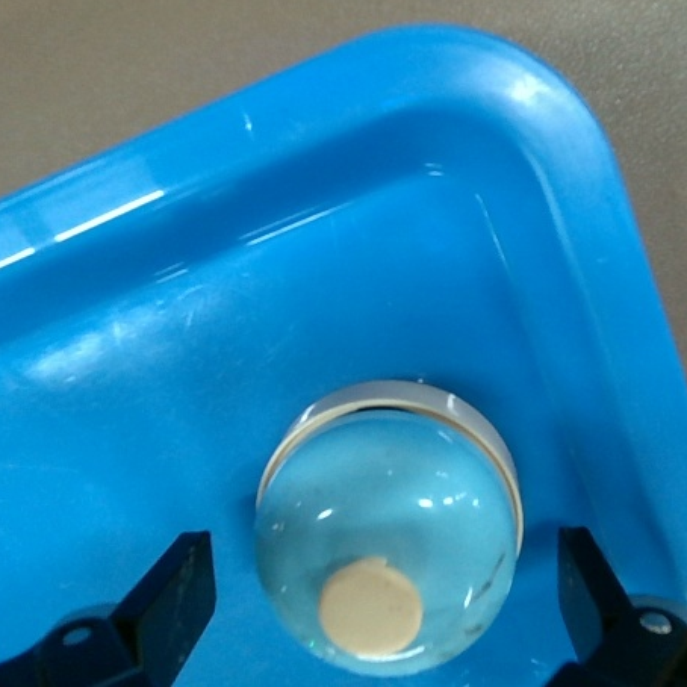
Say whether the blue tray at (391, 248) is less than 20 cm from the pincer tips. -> Yep.
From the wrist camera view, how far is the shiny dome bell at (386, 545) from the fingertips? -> Around 0.054 m, I'd say.
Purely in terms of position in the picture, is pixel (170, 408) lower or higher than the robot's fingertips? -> Pixel (170, 408) is higher in the picture.
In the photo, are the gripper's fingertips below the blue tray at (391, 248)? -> Yep.
